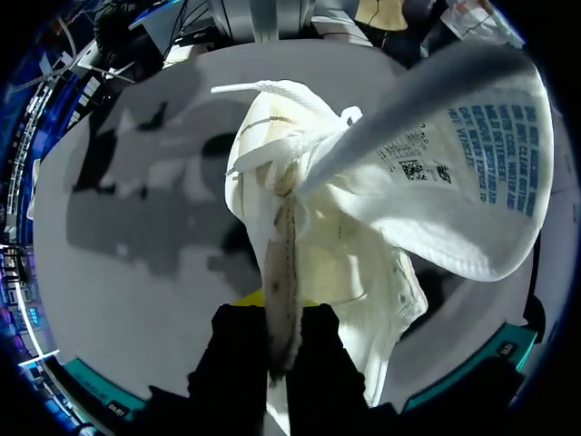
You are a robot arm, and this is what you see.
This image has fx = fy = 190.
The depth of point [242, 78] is 8 inches.
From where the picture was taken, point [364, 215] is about 7 inches away.
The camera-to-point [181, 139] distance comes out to 8 inches.
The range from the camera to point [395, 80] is 8 inches.
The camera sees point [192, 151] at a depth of 8 inches.
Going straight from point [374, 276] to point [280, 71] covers 11 inches.
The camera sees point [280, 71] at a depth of 8 inches.
